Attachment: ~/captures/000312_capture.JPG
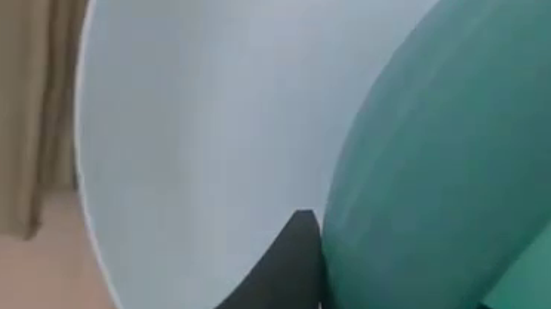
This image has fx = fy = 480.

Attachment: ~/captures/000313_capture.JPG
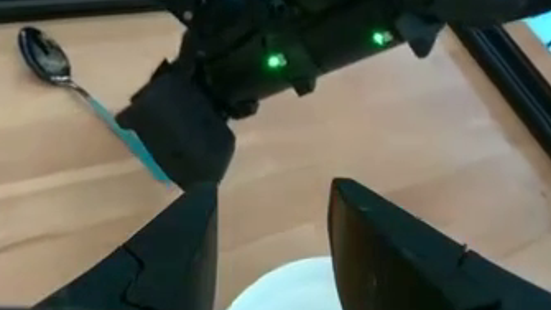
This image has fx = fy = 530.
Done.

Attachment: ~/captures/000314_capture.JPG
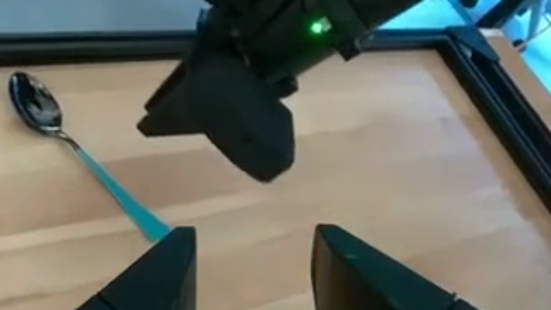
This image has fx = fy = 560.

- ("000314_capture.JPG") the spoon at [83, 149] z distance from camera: 0.408 meters
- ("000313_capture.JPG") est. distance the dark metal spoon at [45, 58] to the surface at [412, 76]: 0.409 meters
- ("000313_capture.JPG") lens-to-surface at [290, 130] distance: 0.499 meters
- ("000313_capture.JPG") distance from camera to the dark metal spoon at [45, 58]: 0.394 meters
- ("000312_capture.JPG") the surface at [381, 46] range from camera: 0.139 meters
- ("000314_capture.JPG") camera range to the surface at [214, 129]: 0.267 meters
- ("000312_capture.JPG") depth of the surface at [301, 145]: 0.145 meters
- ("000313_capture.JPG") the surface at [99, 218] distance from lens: 0.368 meters
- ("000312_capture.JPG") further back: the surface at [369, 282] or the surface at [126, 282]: the surface at [126, 282]
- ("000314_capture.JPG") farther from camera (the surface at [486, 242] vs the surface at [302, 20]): the surface at [486, 242]
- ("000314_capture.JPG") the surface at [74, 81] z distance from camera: 0.437 meters
